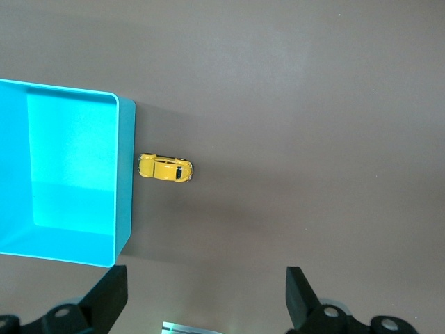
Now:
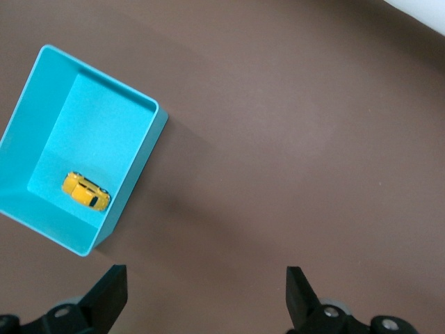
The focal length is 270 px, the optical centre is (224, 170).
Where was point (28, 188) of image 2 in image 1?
[36, 223]
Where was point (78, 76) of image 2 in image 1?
[28, 96]
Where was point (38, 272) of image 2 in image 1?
[81, 292]
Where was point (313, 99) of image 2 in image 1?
[275, 26]
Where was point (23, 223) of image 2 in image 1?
[43, 257]
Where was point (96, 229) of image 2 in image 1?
[112, 236]
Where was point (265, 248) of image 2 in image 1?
[280, 196]
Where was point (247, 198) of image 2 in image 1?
[244, 155]
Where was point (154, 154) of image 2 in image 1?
[138, 146]
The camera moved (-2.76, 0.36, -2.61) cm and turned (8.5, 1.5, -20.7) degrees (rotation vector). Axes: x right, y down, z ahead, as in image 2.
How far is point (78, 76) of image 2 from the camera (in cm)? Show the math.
In image 1: (28, 96)
Lens distortion: small
Corrected for the turn = (28, 96) rotated by (-8.5, -1.5, 20.7) degrees = (58, 73)
Parallax in x = 58 - 78 = -20 px
Pixels from centre = 58 - 224 = -166 px
Depth = (focal length · move right - pixels from centre · move ahead) / parallax = (270 · (-2.76) - (-166) · (-2.61)) / (-20) = (-745.2 - 433.26) / (-20) = -1178.46 / (-20) = 58.9 cm
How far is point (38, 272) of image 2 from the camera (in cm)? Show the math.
In image 1: (81, 292)
Lens distortion: small
Corrected for the turn = (81, 292) rotated by (-8.5, -1.5, 20.7) degrees = (17, 278)
Parallax in x = 17 - 38 = -21 px
Pixels from centre = 17 - 224 = -207 px
Depth = (focal length · move right - pixels from centre · move ahead) / parallax = (270 · (-2.76) - (-207) · (-2.61)) / (-21) = (-745.2 - 540.27) / (-21) = -1285.47 / (-21) = 61.2 cm
